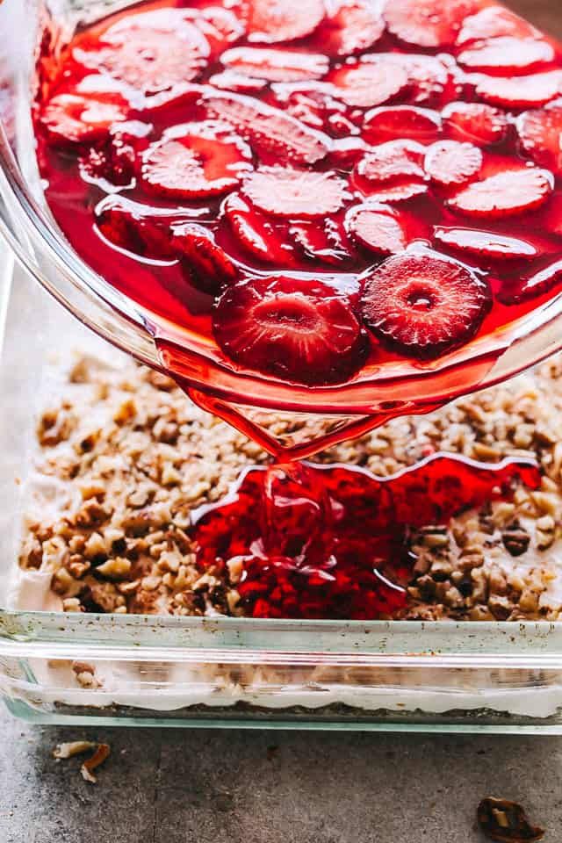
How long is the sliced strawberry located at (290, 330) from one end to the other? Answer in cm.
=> Looks like 3.2 cm.
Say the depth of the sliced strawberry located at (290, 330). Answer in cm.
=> It's about 37.9 cm away.
